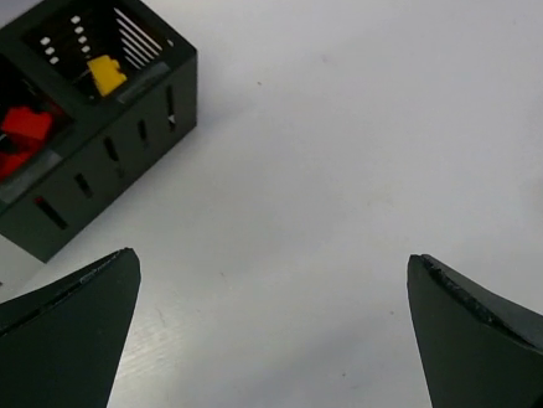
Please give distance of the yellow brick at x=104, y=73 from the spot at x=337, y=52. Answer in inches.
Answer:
10.0 inches.
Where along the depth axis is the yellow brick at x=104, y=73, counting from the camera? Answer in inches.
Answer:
16.9 inches.
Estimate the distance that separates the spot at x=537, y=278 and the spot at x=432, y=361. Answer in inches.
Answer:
17.2 inches.
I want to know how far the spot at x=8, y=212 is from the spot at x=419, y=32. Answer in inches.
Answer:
18.7 inches.
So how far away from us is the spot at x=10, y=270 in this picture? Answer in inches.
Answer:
15.0 inches.
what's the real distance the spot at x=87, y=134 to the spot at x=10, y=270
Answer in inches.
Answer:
5.2 inches.
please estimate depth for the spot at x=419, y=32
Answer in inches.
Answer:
22.4 inches.
